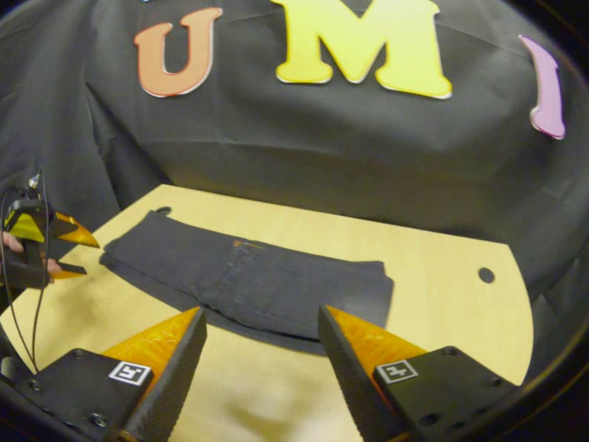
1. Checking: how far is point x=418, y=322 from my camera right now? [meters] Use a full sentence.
Point x=418, y=322 is at a depth of 0.366 m.
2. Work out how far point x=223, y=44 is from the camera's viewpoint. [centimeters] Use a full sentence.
Along the camera's viewing axis, point x=223, y=44 is 46.1 cm out.
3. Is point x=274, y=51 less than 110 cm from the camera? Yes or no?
Yes.
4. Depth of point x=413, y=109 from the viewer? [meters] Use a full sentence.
Point x=413, y=109 appears at a camera distance of 0.426 m.
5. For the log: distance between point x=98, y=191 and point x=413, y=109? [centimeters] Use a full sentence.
The distance of point x=98, y=191 from point x=413, y=109 is about 114.6 cm.
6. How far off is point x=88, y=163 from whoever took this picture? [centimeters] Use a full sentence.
The camera sees point x=88, y=163 at a depth of 66.6 cm.
